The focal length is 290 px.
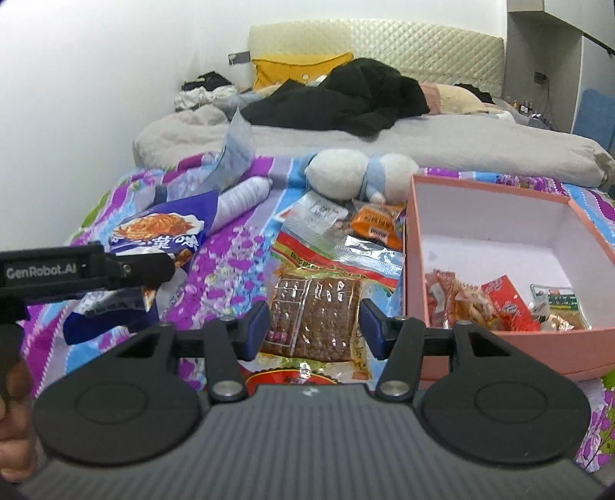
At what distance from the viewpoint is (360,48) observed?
5.172ft

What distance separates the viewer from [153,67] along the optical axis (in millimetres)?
1326

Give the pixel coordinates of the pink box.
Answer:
(551, 352)

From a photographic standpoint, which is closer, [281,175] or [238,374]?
[238,374]

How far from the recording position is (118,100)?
1113mm

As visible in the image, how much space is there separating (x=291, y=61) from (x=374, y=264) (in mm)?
1684

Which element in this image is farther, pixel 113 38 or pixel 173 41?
pixel 173 41

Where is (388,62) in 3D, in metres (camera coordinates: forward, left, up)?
(1.594, -0.508, 1.171)

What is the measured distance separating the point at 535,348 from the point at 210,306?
1.331ft

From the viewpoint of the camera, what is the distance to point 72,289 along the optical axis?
88 mm

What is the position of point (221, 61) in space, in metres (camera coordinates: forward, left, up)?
(1.831, 0.696, 1.371)

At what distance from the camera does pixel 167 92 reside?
153.2cm

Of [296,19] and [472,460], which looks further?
[296,19]

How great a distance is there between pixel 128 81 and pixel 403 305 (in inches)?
65.74

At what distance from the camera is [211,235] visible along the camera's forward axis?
21.17 inches

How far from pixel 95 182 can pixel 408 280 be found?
1.398 meters

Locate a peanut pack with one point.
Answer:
[313, 319]

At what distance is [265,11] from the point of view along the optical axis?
5.090ft

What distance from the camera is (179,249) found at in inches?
7.35
